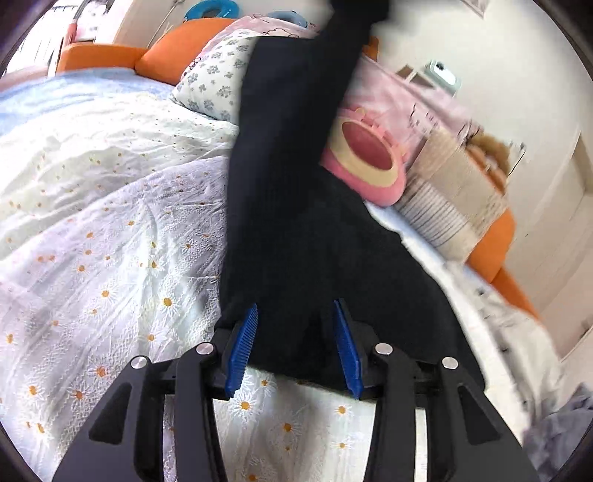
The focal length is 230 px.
Which is farther from the spot the photo was taken from, the point at x=232, y=116 or the point at x=320, y=361? Use a full sentence.
=> Comparing the point at x=320, y=361 and the point at x=232, y=116, the more distant object is the point at x=232, y=116.
How far is the point at x=124, y=167 from where the picture was taken? Roughly is fine. Use a full sentence.
=> By my estimate, the point at x=124, y=167 is 209 mm from the camera.
What depth would a depth sensor at the camera report for the point at x=478, y=277? Roughly is fine. Use a full sentence.
=> By my estimate, the point at x=478, y=277 is 811 mm from the camera.
What's the depth to the point at x=457, y=251? Roughly is fine. Use a full sentence.
=> Measured from the camera, the point at x=457, y=251 is 647 mm away.
Looking at this photo, is the point at x=117, y=265 farther from the camera than the point at x=132, y=202? Write 1 for yes and 0 for no.
=> 0
